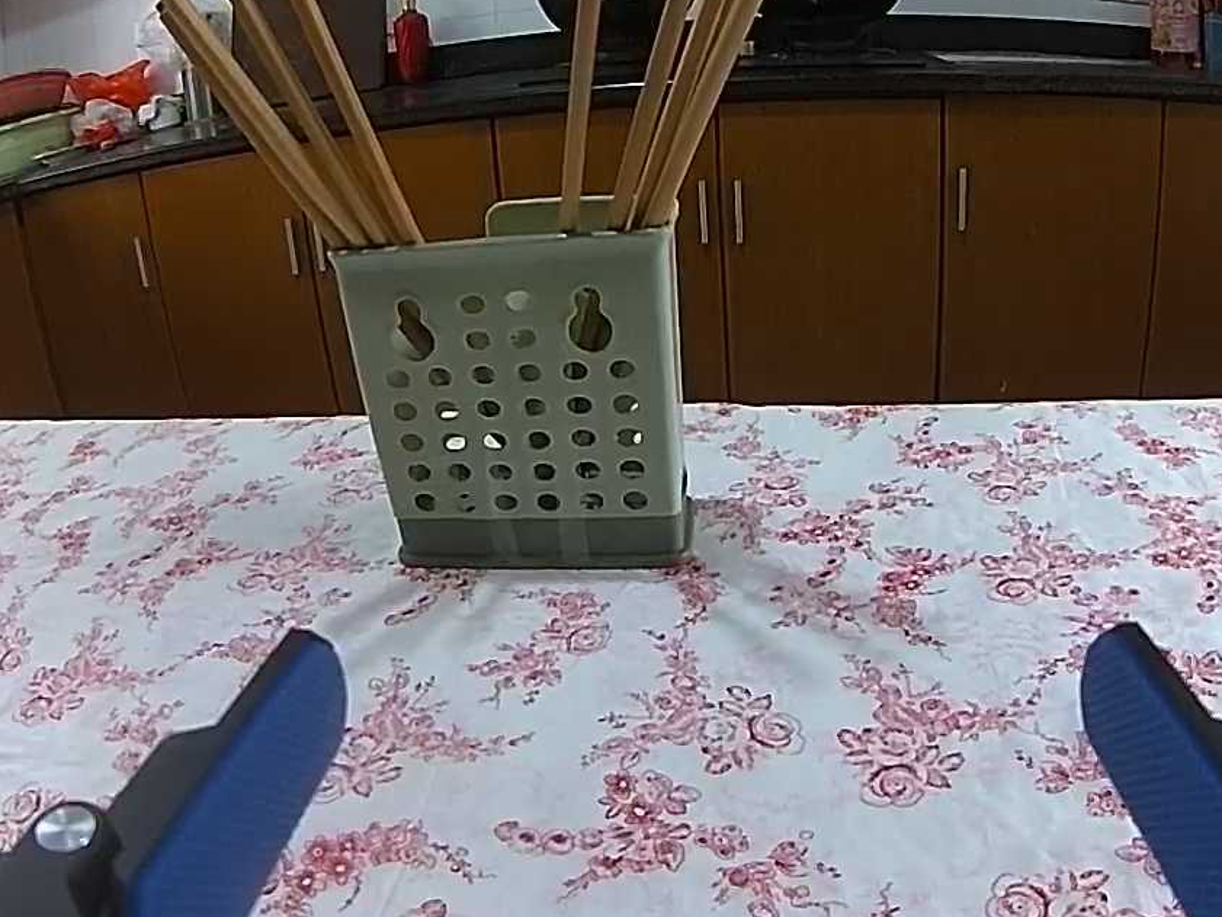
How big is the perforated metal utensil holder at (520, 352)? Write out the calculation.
Real span: about 15.3 cm
Edges: (499, 203), (524, 566)
Span in pixels = sqrt((524 - 499)^2 + (566 - 203)^2) = 364 px
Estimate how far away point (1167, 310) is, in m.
1.51
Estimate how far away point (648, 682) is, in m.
0.30
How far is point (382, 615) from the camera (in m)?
0.33
